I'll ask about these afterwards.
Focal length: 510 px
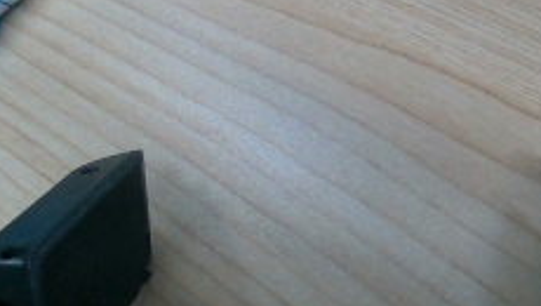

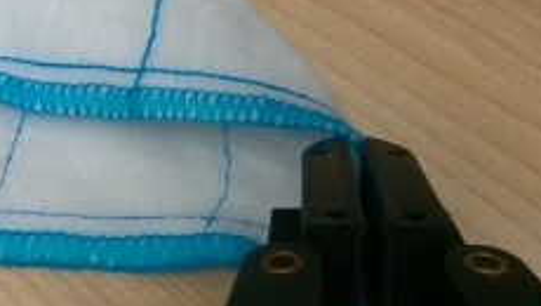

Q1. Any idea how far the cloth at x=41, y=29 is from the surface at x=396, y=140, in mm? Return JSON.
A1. {"value_mm": 89}

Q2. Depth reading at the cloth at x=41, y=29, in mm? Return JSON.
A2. {"value_mm": 125}

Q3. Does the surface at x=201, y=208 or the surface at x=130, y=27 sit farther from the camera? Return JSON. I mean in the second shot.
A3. {"value": "surface at x=130, y=27"}

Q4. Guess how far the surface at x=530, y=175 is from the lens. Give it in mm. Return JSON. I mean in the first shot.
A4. {"value_mm": 106}

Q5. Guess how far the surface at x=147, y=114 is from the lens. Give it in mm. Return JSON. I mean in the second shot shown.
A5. {"value_mm": 113}

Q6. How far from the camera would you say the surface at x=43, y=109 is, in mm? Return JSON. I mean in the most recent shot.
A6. {"value_mm": 111}

